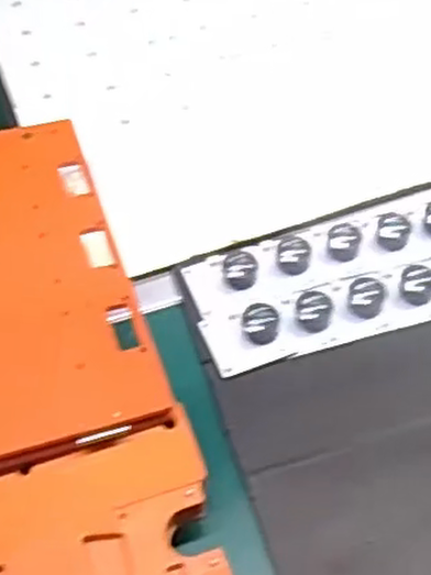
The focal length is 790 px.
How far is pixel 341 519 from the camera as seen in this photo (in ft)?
1.314

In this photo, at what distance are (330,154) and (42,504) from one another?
32.6cm

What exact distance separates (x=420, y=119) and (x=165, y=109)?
0.192m

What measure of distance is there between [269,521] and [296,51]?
15.81 inches

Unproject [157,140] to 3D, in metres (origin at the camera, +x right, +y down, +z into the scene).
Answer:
(-0.043, -0.109, 0.586)

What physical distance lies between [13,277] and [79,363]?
2.74 inches

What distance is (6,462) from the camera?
0.389 metres

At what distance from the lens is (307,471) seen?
1.347ft

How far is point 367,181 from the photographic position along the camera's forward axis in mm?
550

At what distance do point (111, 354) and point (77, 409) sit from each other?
0.115ft

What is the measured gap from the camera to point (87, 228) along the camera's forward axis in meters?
0.473

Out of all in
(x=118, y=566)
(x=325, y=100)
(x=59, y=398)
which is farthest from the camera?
(x=325, y=100)

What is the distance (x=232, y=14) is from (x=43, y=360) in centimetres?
38.9

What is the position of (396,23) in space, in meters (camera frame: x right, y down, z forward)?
(0.153, -0.224, 0.677)

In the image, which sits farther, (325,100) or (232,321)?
(325,100)

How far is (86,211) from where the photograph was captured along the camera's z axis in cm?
48.1

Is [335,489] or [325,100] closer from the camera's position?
[335,489]

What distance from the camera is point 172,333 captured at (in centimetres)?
48.4

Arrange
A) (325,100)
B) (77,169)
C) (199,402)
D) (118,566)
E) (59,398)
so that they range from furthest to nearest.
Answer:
(325,100) → (77,169) → (199,402) → (59,398) → (118,566)

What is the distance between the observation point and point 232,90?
628 millimetres

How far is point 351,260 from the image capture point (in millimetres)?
509

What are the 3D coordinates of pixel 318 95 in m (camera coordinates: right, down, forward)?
(0.080, -0.150, 0.622)

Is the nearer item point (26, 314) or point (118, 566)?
point (118, 566)
